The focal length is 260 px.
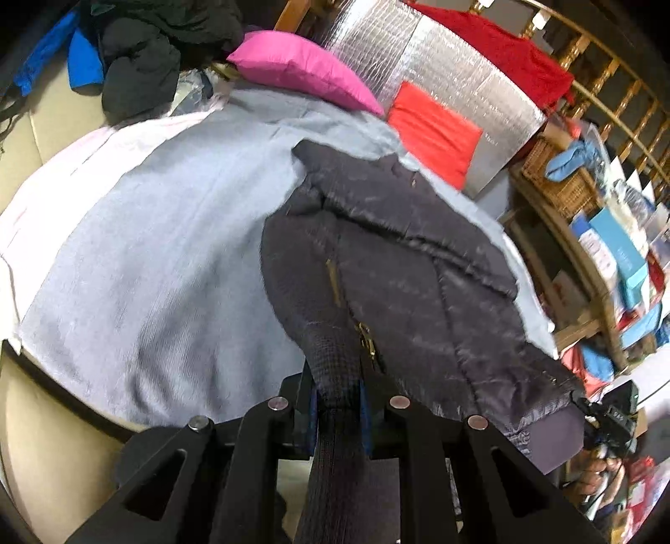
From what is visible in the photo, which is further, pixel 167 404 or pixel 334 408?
pixel 167 404

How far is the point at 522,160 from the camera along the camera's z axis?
0.84 meters

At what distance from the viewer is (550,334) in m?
0.55

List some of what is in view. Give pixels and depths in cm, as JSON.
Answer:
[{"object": "red cushion", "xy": [436, 134], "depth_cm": 80.3}, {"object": "pale blue blanket", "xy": [168, 251], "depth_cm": 21.3}, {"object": "dark quilted jacket", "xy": [402, 285], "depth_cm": 30.6}, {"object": "pink cushion", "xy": [302, 69], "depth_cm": 39.0}]

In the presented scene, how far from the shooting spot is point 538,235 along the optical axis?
996 mm

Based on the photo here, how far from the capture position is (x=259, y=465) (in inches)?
2.02

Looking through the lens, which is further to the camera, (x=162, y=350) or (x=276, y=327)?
(x=276, y=327)

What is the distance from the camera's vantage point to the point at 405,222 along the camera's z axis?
0.36 metres

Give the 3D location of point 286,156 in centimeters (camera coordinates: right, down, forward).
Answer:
(-8.3, -22.6, 40.1)

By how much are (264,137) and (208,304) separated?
1.213 feet

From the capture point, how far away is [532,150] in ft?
2.41

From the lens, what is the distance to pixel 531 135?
75.7 centimetres

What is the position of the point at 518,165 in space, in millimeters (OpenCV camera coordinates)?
(842, -560, 862)

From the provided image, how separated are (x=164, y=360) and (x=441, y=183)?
2.788 feet

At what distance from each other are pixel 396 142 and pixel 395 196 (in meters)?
0.41

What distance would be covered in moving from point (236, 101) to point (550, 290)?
49.50 inches

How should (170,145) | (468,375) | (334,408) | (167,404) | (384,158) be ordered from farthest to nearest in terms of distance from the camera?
(384,158) → (170,145) → (468,375) → (167,404) → (334,408)

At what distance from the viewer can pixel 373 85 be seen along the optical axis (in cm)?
80.0
